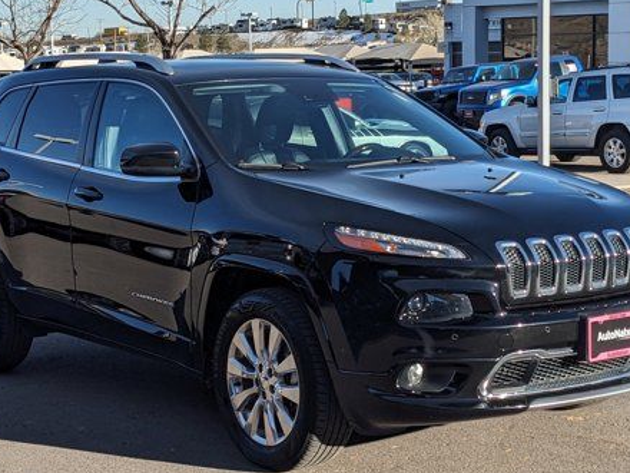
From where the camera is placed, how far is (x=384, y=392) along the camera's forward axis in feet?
15.1

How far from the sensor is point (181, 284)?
17.8ft

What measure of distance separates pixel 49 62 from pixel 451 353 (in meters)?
3.64

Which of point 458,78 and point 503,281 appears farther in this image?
point 458,78

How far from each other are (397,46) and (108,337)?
4816 centimetres

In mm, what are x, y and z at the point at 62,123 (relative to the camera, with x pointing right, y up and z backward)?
(-1431, 636, -6508)

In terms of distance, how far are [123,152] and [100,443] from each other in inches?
55.9

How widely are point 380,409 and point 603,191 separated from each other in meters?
1.61

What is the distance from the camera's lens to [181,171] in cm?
547

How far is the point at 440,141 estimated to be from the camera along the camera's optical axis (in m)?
6.24

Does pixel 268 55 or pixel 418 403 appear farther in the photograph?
pixel 268 55

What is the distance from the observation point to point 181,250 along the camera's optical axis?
213 inches

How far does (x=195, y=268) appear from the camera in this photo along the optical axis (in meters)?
5.32

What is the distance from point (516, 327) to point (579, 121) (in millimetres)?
16155

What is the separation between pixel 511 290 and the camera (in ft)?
15.0

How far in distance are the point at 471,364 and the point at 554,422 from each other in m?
1.42

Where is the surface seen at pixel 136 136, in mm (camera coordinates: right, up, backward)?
(-925, 516, -5964)

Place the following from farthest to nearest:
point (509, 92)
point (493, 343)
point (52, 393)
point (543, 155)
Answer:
point (509, 92) > point (543, 155) > point (52, 393) > point (493, 343)

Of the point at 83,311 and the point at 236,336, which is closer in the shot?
the point at 236,336

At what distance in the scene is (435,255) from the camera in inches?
180

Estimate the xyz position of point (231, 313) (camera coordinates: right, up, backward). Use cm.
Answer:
(-37, -34, -514)

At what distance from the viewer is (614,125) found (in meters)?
19.4

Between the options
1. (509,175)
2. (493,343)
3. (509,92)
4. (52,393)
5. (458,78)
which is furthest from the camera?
(458,78)
